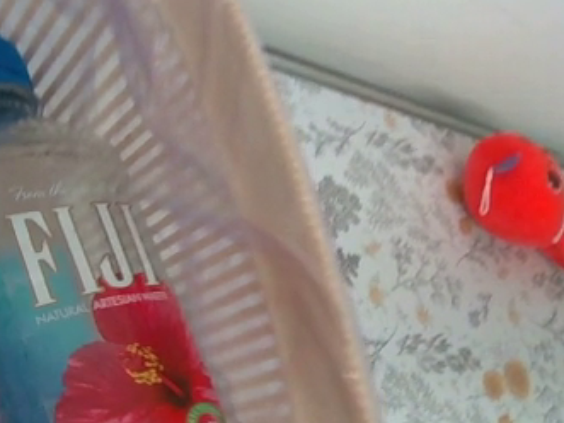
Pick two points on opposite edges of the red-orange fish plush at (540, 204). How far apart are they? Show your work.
True size ~ 8.2 cm
Edges: (517, 243), (560, 171)
Size in the image = sqrt((560 - 517)**2 + (243 - 171)**2) = 84 px
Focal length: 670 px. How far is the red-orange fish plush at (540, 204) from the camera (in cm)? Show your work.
Depth = focal length * true size / size in the image = 670 * 8.2 / 84 = 65.4 cm
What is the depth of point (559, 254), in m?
0.724
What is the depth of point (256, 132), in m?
0.164
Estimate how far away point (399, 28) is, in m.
0.654
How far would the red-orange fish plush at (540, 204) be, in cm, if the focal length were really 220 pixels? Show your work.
Depth = focal length * true size / size in the image = 220 * 8.2 / 84 = 21.5 cm
